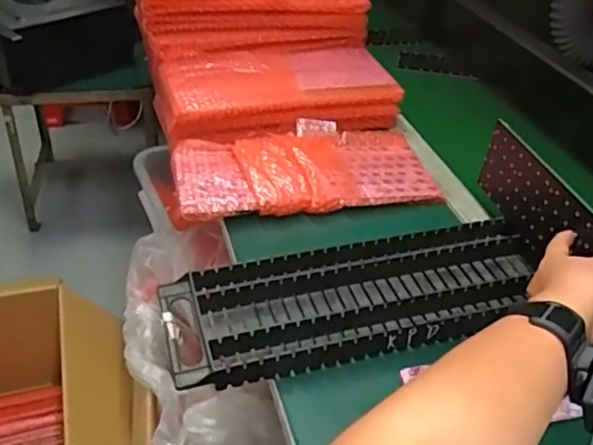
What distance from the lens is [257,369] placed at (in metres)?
0.566

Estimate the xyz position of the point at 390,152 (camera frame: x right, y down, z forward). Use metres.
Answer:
(0.137, -0.102, 0.890)

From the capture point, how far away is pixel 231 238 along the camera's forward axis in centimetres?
74.4

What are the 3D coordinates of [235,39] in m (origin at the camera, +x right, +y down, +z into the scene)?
(-0.095, -0.285, 0.946)

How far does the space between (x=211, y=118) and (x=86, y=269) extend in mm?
1300

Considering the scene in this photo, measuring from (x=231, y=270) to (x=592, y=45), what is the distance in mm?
925

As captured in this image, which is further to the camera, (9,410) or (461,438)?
(9,410)

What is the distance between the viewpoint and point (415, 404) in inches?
13.77

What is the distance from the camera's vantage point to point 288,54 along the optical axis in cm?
98.9

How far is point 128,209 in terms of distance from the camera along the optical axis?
2090 millimetres

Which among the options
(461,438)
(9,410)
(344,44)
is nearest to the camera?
(461,438)

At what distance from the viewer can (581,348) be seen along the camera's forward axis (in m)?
0.445

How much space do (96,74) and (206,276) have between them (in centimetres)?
131.9

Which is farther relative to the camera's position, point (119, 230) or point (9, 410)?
point (119, 230)

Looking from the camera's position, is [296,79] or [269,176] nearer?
[269,176]

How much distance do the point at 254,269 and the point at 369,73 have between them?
43.3 centimetres

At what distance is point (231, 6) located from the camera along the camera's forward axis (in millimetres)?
922

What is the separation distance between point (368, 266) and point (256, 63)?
1.367ft

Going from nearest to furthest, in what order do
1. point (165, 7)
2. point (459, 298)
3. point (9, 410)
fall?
point (459, 298) < point (165, 7) < point (9, 410)

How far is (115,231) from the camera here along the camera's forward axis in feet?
6.732

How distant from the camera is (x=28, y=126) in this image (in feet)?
6.594

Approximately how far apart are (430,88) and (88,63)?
1.054 m

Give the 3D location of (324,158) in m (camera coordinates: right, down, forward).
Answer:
(0.040, -0.089, 0.853)
